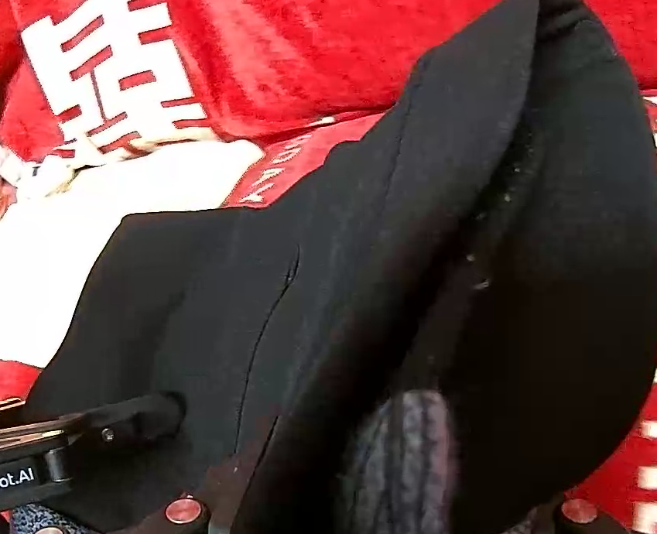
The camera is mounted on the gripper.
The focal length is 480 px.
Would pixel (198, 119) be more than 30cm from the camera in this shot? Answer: yes
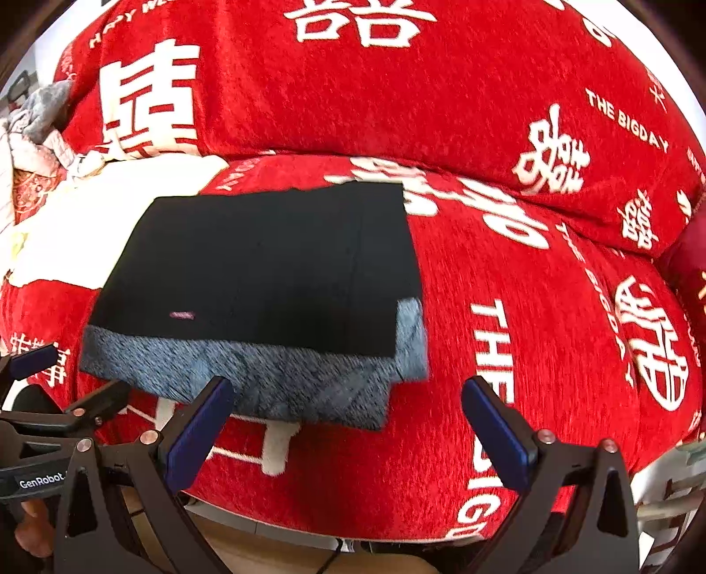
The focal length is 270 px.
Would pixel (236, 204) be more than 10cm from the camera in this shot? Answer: yes
